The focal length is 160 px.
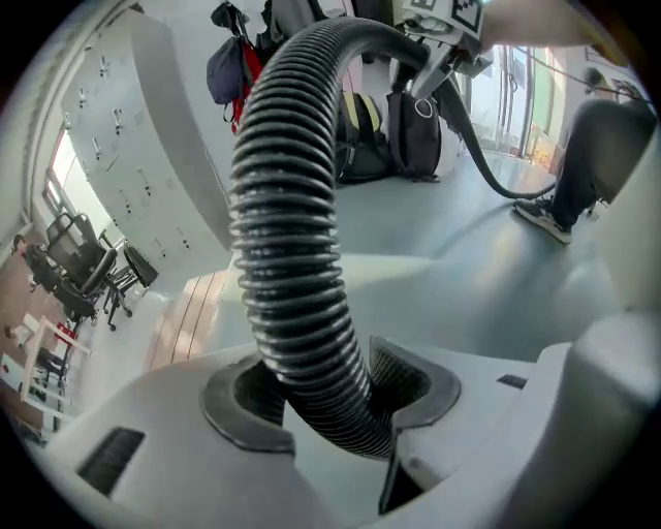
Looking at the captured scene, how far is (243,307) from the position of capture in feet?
1.044

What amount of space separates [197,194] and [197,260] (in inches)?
21.19

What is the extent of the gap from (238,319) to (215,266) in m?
1.059

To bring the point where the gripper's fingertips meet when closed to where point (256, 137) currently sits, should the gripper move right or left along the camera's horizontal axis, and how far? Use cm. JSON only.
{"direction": "left", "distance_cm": 3.7}

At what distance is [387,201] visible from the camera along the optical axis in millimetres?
534

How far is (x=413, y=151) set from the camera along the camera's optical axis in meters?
0.553

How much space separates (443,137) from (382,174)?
376 mm

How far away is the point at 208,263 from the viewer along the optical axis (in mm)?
1050

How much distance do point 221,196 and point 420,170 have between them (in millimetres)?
1319

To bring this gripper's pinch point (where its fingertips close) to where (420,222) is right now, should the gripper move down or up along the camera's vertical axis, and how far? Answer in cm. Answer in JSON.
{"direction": "up", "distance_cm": 17.2}

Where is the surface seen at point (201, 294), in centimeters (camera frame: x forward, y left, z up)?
(49.7, 50.3, -13.1)

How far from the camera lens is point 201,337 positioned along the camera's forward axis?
378 mm

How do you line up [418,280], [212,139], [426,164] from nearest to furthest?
[418,280], [426,164], [212,139]

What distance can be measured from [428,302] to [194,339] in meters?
0.659

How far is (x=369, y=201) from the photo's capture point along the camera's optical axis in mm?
552

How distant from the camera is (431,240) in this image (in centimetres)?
36.9

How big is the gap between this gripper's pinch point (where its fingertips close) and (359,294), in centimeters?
19.5

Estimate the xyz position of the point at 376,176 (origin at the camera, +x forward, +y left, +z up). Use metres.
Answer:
(0.674, -0.219, 0.410)

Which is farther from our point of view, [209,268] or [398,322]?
[209,268]

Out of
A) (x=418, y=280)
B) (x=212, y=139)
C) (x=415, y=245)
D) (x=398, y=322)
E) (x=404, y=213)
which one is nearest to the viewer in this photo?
(x=398, y=322)

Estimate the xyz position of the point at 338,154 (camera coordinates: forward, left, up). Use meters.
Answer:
(0.584, -0.032, 0.456)

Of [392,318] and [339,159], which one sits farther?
[339,159]

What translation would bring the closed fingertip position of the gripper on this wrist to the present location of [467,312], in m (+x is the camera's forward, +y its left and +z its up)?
(0.119, -0.249, -0.043)

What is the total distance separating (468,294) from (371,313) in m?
0.208

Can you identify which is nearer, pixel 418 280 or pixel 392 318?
pixel 392 318

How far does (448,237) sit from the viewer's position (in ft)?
1.204

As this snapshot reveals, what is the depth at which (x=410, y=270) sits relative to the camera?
317mm
